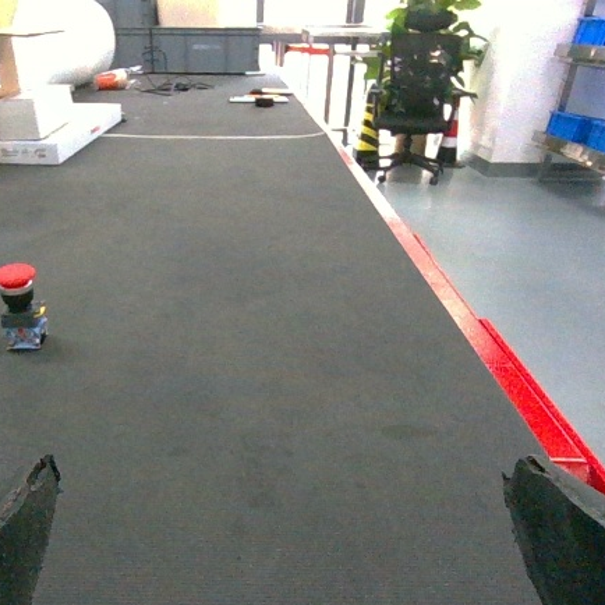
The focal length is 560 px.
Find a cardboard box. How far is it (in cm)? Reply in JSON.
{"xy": [31, 115], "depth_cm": 114.8}
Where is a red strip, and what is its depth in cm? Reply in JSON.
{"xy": [563, 445], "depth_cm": 44.0}
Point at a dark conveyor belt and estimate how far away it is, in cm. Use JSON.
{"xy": [282, 439], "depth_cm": 44.0}
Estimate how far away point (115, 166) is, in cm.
118.8
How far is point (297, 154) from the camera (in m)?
1.29
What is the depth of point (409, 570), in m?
0.34
